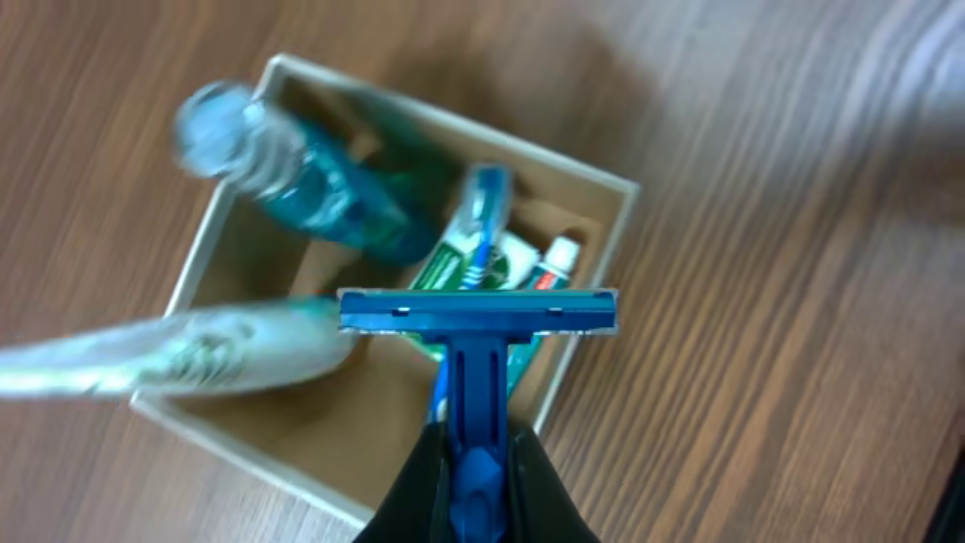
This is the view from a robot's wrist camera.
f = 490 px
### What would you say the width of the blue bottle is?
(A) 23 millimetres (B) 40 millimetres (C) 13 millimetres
(B)

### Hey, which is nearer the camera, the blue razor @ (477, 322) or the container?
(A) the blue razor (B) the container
(A)

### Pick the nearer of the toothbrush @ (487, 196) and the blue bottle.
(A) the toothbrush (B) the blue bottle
(B)

